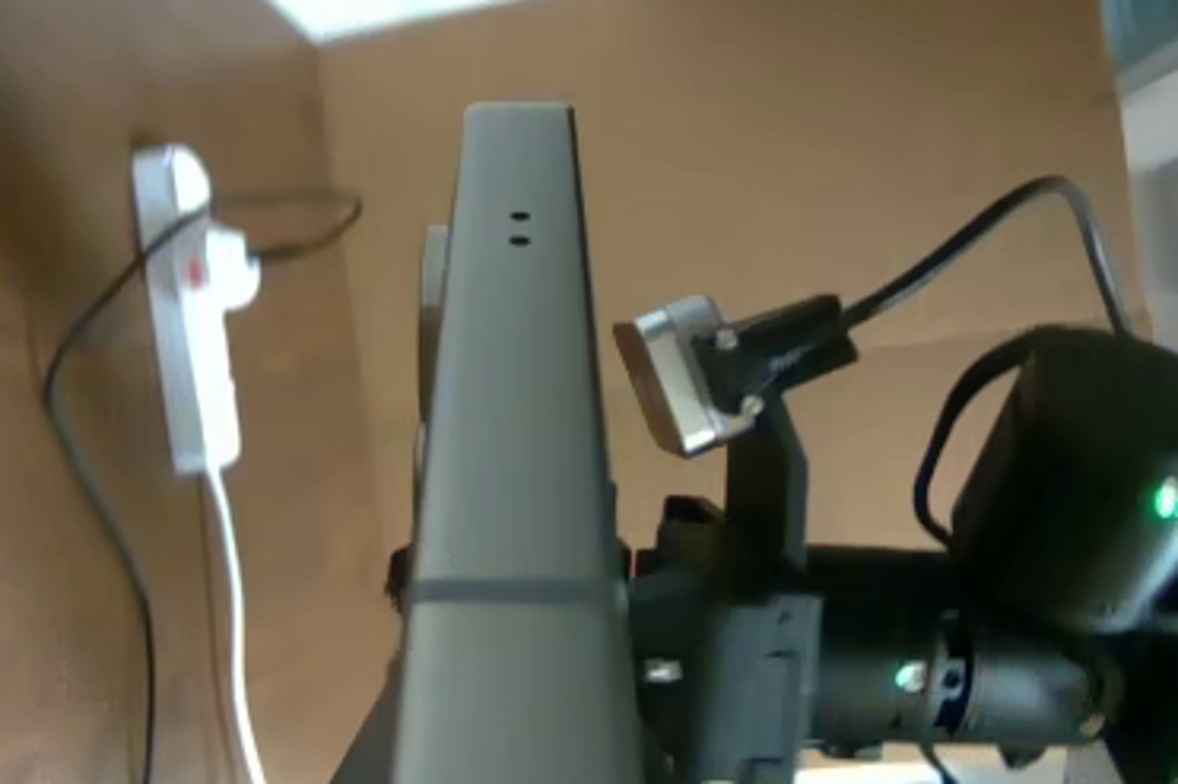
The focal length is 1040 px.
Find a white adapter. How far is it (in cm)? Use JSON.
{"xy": [198, 268], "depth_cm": 65.6}
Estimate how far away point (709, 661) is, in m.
0.24
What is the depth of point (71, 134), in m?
0.61
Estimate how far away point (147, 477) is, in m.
0.64
